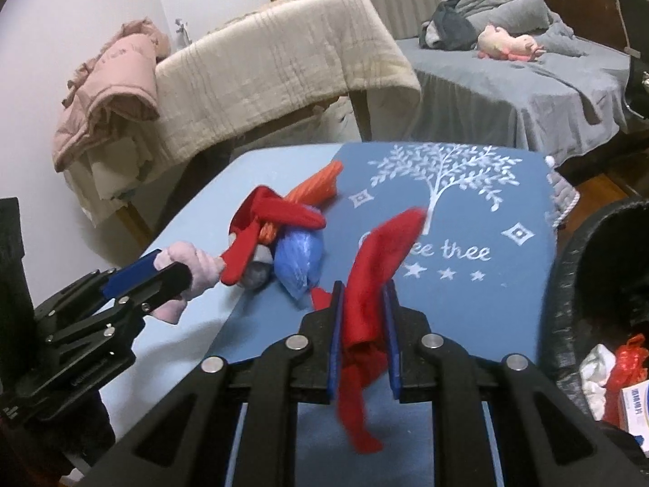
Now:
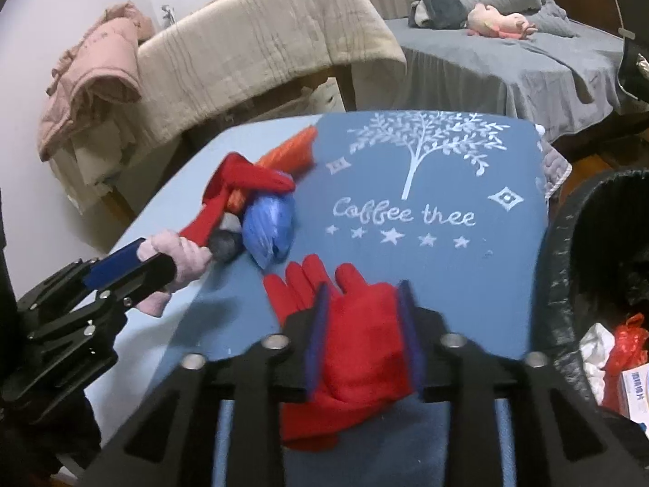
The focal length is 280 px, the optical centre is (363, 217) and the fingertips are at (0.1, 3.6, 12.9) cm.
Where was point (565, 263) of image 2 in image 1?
[570, 295]
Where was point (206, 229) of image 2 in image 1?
[241, 262]
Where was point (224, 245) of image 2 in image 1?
[256, 275]
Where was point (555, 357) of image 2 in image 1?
[557, 378]
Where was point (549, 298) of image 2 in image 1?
[554, 327]
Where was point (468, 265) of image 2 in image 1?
[483, 297]
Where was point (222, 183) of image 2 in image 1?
[253, 215]
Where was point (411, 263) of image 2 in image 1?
[433, 296]
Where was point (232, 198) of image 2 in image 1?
[264, 231]
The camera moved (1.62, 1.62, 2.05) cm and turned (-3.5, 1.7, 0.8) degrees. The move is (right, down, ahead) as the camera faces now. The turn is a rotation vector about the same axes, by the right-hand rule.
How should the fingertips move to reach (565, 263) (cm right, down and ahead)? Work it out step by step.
Match in image 1: (570, 295)
Lens distortion: too large to triangulate
Depth by eye ≈ 15.2 cm
Right of the camera ≈ 13.8 cm
Down from the camera ≈ 3.1 cm
From the fingertips = (right, down, depth) - fingertips = (13.8, 3.1, 15.2) - (0.1, 3.6, 12.9) = (13.7, -0.5, 2.3) cm
If I closed now, would that point be between the fingertips? no
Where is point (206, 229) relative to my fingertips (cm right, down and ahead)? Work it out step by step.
Match in image 1: (241, 262)
Lens distortion: too large to triangulate
Depth by eye ≈ 20.1 cm
Right of the camera ≈ -12.8 cm
Down from the camera ≈ 1.0 cm
From the fingertips = (right, down, depth) - fingertips = (-12.8, 1.0, 20.1) - (0.1, 3.6, 12.9) = (-12.9, -2.6, 7.2) cm
If I closed now, would that point be between the fingertips? no
